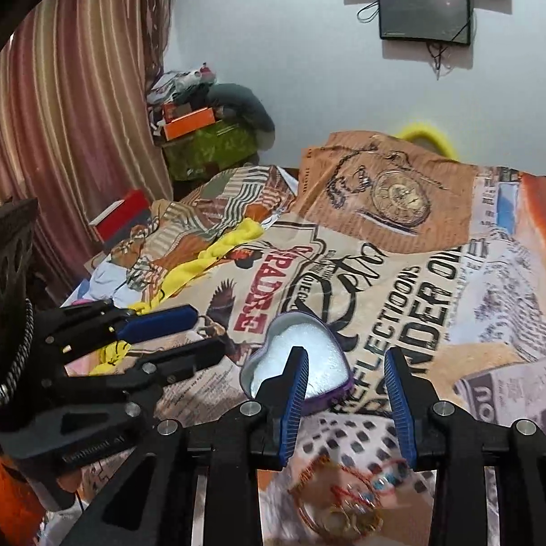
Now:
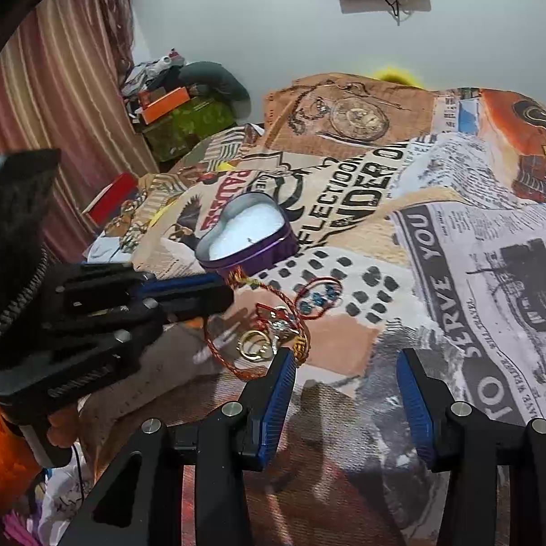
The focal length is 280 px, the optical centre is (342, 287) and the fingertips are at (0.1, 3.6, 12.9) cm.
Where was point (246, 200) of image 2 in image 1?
[295, 318]
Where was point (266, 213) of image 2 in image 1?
[319, 341]
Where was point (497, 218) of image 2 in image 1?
[542, 373]
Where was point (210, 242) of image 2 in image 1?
[255, 364]
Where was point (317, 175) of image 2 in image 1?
[372, 294]
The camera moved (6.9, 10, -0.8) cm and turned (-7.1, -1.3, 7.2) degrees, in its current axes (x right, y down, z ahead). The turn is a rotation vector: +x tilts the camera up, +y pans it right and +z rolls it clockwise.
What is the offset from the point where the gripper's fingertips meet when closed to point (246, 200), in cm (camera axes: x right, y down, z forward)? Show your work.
In image 1: (295, 318)
Lens distortion: too large to triangulate
Estimated depth ≈ 29.4 cm
Right of the camera ≈ -10.9 cm
Down from the camera ≈ -9.9 cm
Offset = (right, down, depth) − fingertips = (-10.9, -9.9, 29.4) − (0.1, 3.6, 12.9) = (-11.0, -13.5, 16.5) cm
Is that point where the fingertips would close? no
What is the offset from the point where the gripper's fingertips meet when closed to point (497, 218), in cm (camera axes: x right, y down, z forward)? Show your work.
In image 1: (542, 373)
Lens distortion: too large to triangulate
Estimated depth ≈ 23.1 cm
Right of the camera ≈ 14.9 cm
Down from the camera ≈ -6.6 cm
Offset = (right, down, depth) − fingertips = (14.9, -6.6, 23.1) − (0.1, 3.6, 12.9) = (14.8, -10.2, 10.2) cm
Is that point where the fingertips would close? no
